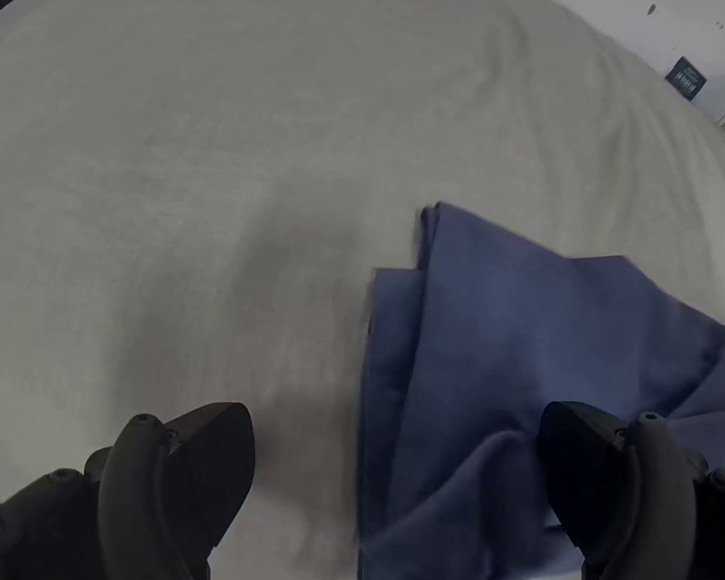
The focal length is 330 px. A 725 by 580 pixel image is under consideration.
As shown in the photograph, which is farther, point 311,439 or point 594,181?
point 594,181

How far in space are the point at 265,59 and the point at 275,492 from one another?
231mm

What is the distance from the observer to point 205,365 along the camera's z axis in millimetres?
110

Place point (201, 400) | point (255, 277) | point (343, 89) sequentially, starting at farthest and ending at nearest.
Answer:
point (343, 89) > point (255, 277) > point (201, 400)

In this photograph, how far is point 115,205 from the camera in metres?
0.123

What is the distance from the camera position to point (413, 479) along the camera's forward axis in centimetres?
10.3

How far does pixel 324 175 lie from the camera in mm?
149

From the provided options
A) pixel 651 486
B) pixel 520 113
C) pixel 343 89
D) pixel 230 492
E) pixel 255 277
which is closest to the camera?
pixel 651 486

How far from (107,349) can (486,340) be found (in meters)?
0.148

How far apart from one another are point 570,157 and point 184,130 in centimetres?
25.0

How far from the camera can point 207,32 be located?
0.595 feet

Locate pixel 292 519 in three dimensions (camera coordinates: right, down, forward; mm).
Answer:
(-25, 78, 96)

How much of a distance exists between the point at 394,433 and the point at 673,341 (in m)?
0.183

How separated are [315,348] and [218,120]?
0.128 m

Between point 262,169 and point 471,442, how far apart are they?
14.4 cm

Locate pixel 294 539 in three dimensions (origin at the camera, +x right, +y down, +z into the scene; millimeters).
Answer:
(-25, 85, 93)

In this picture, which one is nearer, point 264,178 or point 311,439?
point 311,439

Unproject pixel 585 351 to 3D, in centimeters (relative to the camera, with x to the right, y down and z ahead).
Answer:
(10.6, 3.2, 13.6)

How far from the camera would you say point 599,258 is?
160 mm

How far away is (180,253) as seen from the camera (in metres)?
0.122

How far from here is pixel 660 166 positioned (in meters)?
0.249

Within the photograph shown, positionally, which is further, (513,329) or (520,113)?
(520,113)

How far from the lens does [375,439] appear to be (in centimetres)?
11.0
